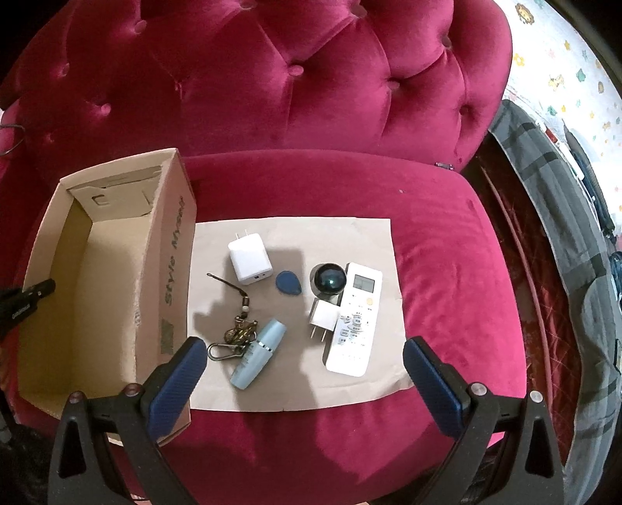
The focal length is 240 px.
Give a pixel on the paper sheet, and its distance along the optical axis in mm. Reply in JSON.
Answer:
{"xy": [349, 232], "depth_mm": 319}

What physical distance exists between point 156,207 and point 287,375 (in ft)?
0.719

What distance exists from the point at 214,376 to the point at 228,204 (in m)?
0.232

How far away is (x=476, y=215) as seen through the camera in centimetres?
38.7

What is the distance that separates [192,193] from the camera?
0.283 meters

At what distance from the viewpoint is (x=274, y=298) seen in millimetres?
281

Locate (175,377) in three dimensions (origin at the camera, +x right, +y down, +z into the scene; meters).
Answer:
(-0.049, 0.041, 0.074)

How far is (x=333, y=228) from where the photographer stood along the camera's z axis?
1.043ft

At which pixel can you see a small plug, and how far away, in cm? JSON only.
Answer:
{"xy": [324, 316], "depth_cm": 25.8}

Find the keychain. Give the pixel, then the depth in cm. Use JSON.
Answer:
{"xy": [233, 334], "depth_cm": 25.6}

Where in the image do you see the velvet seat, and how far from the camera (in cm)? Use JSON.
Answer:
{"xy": [446, 241], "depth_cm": 35.0}

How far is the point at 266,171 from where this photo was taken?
0.360 metres

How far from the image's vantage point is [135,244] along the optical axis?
279mm

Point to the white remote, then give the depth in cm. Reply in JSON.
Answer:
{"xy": [354, 323], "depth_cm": 26.3}

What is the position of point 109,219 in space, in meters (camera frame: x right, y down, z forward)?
(-0.319, -0.080, 0.283)

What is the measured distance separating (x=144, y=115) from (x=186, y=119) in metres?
0.083

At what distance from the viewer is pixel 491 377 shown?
274 mm

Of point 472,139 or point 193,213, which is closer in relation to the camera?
point 193,213

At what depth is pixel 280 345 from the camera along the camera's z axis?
260 mm

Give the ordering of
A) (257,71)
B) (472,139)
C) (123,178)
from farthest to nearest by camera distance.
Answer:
1. (472,139)
2. (257,71)
3. (123,178)

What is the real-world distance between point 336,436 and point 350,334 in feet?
0.416

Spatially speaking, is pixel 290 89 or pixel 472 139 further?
pixel 472 139

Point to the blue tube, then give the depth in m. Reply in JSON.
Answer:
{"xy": [257, 354], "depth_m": 0.234}
